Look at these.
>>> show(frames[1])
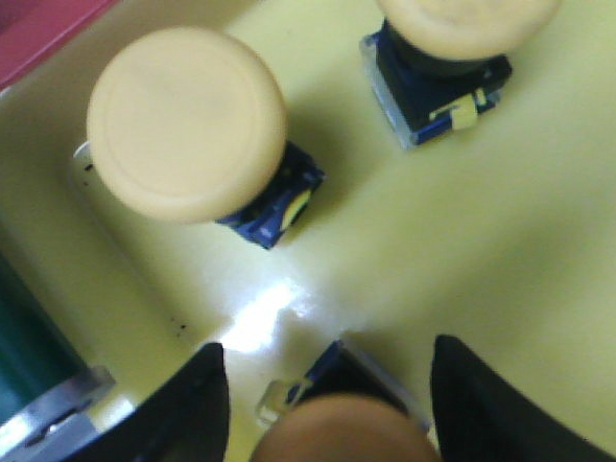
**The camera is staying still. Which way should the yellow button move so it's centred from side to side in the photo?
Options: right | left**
right

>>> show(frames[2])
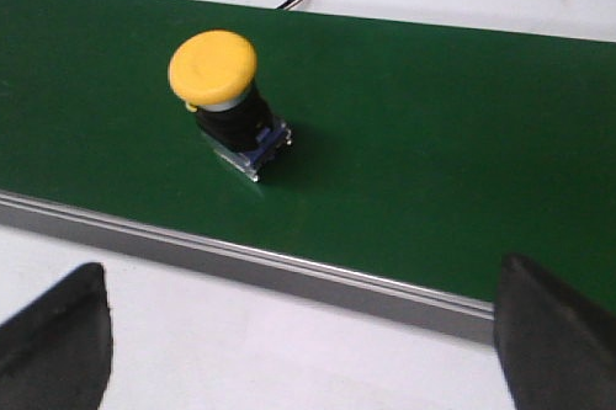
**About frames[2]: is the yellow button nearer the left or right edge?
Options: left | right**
left

